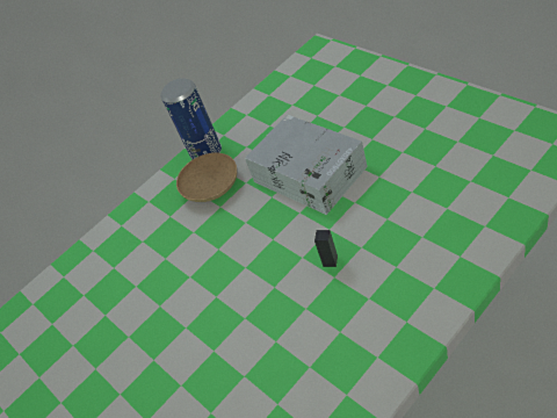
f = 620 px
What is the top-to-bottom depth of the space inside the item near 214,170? 20 millimetres
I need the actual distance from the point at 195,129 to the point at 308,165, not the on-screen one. 193 millimetres
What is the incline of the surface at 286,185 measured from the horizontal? 90 deg
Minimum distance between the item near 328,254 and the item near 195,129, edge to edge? 274 millimetres
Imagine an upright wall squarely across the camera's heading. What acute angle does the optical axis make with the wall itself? 43 deg
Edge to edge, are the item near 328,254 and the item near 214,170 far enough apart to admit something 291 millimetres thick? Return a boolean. false
